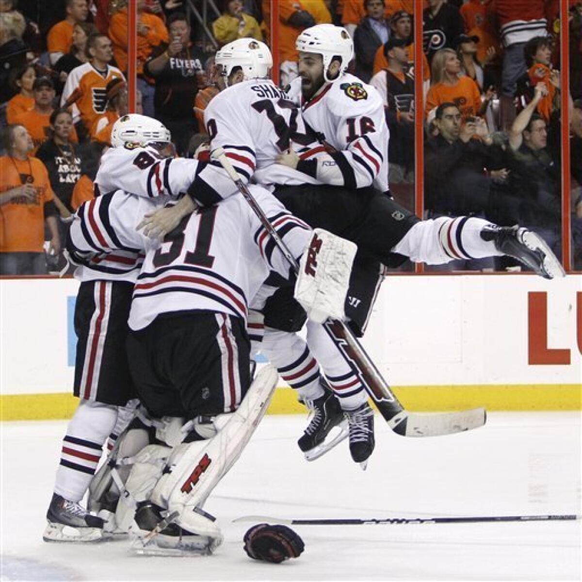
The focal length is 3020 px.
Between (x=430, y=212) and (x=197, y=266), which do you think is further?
(x=430, y=212)

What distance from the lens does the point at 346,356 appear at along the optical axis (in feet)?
25.3

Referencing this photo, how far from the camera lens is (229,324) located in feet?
23.9

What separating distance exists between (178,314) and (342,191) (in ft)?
4.51

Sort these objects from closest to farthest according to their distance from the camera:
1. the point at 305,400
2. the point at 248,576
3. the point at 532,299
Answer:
the point at 248,576
the point at 305,400
the point at 532,299

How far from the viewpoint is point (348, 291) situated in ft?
28.2

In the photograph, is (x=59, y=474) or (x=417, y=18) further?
(x=417, y=18)

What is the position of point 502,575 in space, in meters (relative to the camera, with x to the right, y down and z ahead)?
(0.48, 0.65, 6.85)

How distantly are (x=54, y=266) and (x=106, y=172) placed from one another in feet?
19.0

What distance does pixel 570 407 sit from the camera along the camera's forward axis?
45.4ft

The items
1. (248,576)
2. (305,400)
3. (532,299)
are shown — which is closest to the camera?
(248,576)

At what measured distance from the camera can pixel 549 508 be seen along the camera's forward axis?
878 centimetres

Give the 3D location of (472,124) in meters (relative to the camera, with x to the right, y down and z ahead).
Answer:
(0.88, -0.81, 14.63)

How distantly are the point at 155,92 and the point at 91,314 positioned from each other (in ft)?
20.4

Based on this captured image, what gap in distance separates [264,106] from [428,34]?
22.5 feet

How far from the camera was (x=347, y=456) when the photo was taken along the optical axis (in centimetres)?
1115

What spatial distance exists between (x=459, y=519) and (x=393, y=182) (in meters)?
6.80

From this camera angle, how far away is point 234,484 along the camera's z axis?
389 inches

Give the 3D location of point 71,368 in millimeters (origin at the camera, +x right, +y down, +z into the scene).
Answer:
(-963, 339, 13219)

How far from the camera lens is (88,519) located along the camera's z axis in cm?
779

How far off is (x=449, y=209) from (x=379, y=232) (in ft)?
19.8

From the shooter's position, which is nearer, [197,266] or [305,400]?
[197,266]

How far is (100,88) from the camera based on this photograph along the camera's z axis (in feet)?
45.7
